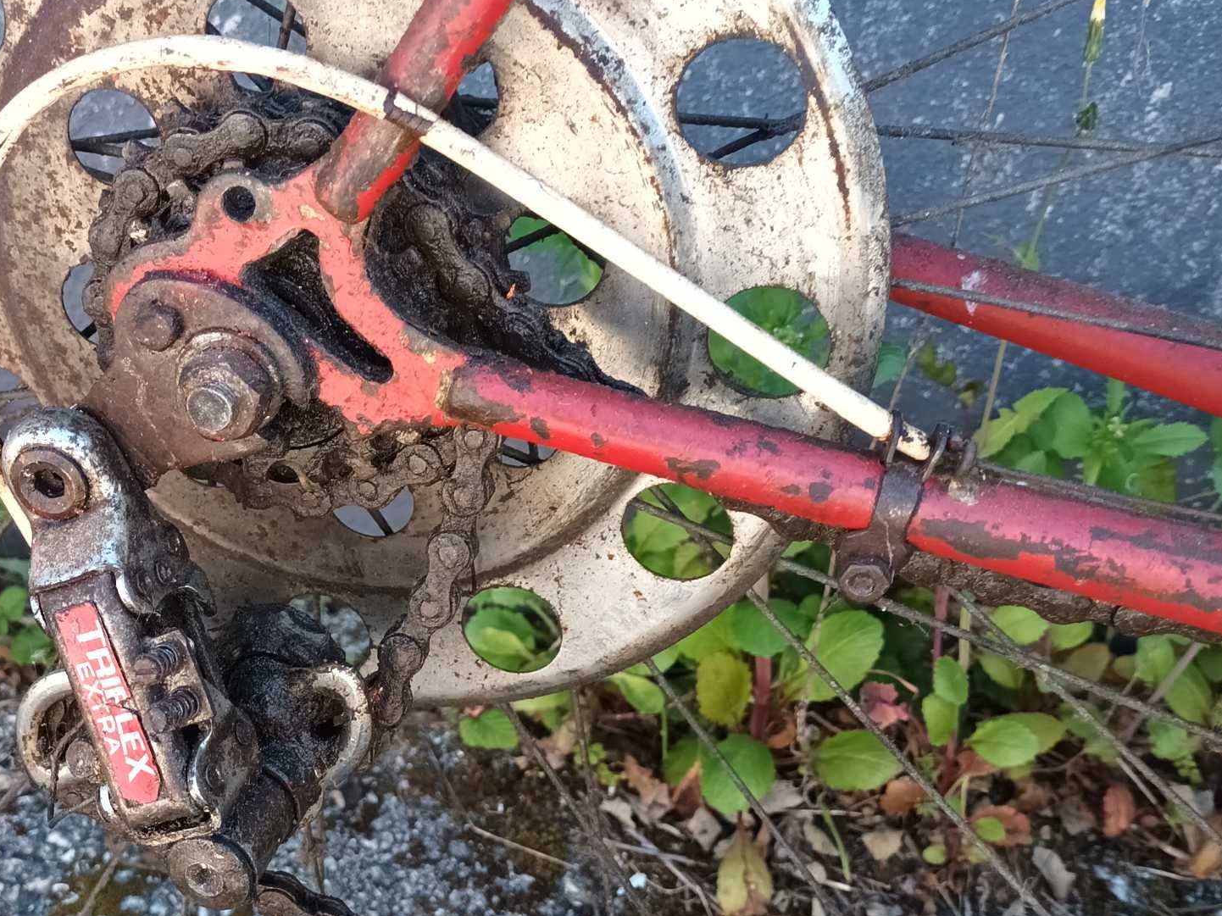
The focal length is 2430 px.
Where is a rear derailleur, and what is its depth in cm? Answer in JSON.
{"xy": [167, 676], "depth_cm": 36.9}
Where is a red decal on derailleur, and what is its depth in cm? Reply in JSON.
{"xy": [108, 701], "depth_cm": 36.8}
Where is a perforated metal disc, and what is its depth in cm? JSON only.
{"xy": [350, 14], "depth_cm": 36.7}
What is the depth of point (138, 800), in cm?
37.2
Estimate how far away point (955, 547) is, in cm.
34.5
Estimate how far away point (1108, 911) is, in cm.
49.8
